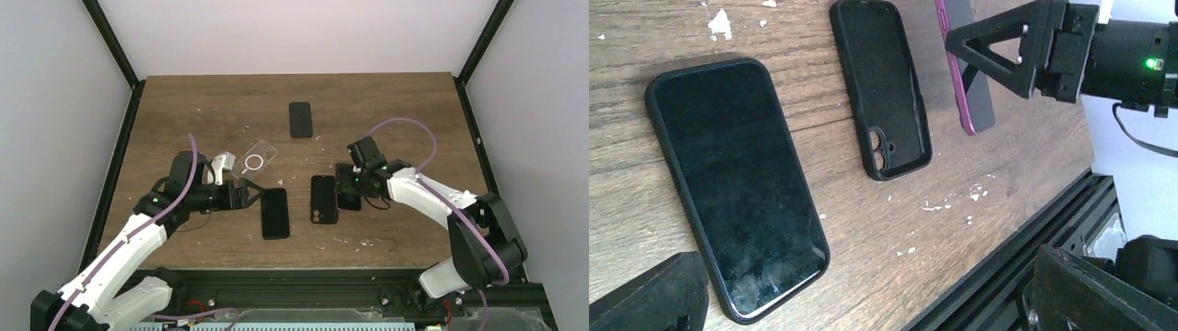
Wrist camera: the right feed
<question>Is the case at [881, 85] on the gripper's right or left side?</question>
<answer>right</answer>
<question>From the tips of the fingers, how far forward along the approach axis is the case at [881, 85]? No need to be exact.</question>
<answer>about 24cm</answer>
